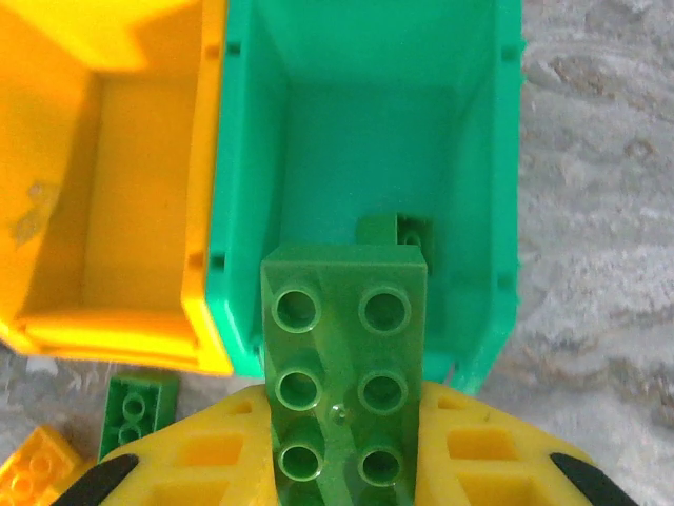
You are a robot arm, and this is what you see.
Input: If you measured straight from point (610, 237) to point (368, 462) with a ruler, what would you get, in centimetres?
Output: Just about 21.1 centimetres.
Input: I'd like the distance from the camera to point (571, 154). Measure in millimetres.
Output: Estimated at 231 millimetres.
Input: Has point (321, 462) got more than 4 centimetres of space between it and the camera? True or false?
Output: True.
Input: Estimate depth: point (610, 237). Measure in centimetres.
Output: Its depth is about 22.6 centimetres.
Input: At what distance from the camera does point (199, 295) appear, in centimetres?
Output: Looks like 16.5 centimetres.
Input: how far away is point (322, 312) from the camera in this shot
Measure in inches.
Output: 3.0 inches.
